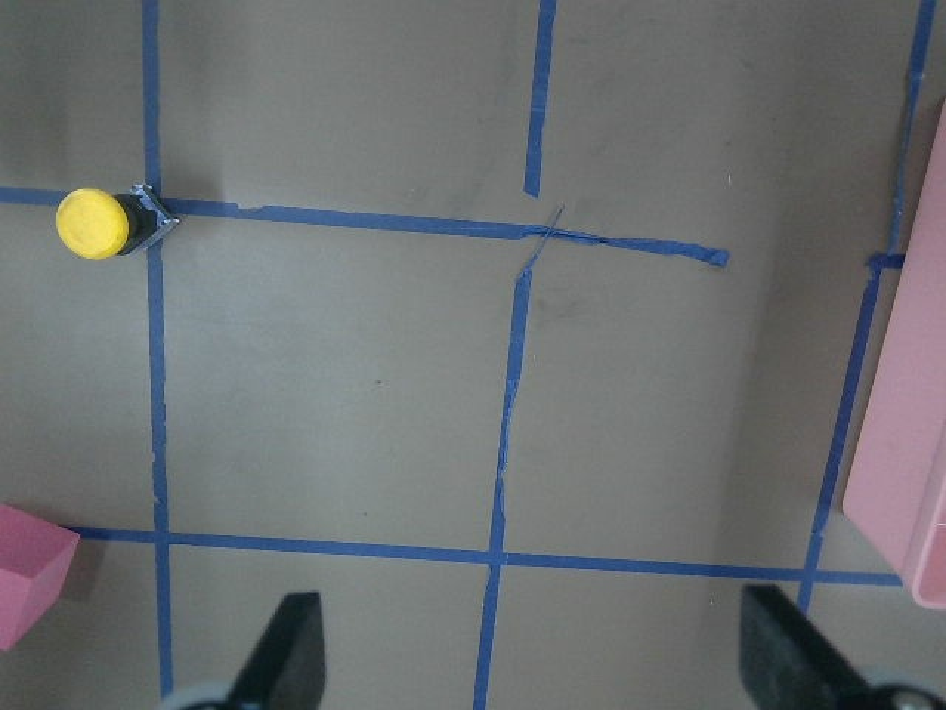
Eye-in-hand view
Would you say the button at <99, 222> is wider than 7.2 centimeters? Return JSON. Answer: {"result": false}
